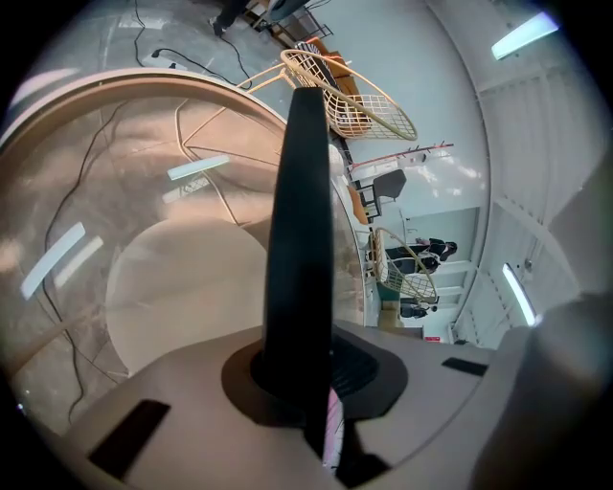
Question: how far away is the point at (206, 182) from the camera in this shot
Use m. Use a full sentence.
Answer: Relative to the camera, the point at (206, 182) sits at a depth of 0.467 meters.

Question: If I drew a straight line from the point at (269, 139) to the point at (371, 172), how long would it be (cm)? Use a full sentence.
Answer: The straight-line distance between the point at (269, 139) and the point at (371, 172) is 209.8 centimeters.

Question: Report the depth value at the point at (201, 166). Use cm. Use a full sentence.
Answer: The distance between the lens and the point at (201, 166) is 45.4 centimeters.

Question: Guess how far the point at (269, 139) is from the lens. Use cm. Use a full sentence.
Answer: Measured from the camera, the point at (269, 139) is 78.7 centimeters away.

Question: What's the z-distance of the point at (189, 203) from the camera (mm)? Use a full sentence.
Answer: Seen from the camera, the point at (189, 203) lies at a depth of 414 millimeters.

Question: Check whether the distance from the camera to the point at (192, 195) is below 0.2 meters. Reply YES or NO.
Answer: NO

